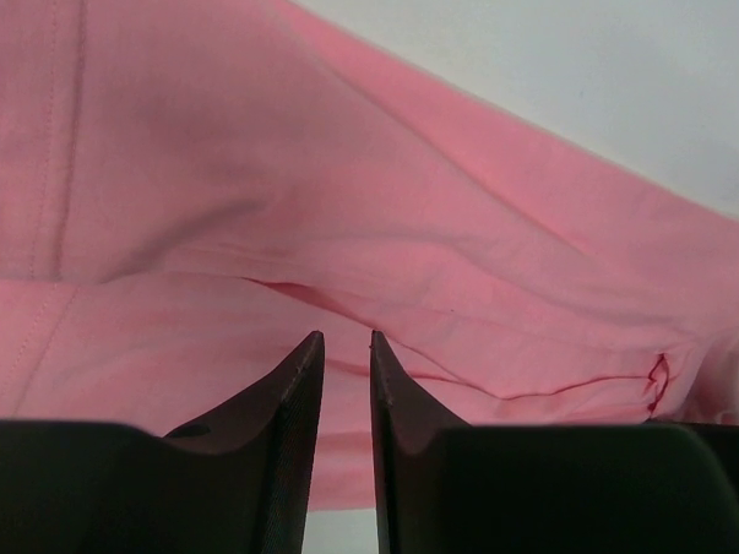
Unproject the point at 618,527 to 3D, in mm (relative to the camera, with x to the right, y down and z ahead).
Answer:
(16, 16, 30)

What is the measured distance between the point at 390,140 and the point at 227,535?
0.154 metres

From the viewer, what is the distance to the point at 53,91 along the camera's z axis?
13.5cm

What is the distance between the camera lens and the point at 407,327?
0.224m

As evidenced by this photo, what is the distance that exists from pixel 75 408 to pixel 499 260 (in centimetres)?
18.5

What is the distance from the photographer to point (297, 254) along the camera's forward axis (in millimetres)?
189

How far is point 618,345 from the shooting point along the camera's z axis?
0.298m

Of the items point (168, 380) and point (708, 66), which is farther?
point (708, 66)

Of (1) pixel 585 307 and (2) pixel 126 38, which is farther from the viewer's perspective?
(1) pixel 585 307

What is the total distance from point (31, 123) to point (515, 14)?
7.05 inches

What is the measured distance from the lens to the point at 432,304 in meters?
0.222

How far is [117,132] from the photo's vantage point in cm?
14.6

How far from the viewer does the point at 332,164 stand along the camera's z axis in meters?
0.180

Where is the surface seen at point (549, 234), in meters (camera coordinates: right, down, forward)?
(0.087, -0.020, 0.234)

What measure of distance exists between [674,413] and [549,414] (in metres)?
0.135

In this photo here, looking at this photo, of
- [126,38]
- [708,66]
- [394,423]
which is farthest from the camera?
[708,66]

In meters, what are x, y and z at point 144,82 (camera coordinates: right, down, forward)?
(-0.068, -0.058, 0.144)

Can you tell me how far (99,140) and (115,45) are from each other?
27 millimetres

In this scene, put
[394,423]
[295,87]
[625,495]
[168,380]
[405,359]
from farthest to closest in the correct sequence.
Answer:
[405,359] > [168,380] > [295,87] > [394,423] > [625,495]

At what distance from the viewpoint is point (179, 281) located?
0.175 metres

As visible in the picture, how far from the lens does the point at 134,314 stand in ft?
0.565

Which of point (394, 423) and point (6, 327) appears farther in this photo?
point (6, 327)

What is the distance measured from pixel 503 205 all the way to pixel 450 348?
7.5 cm
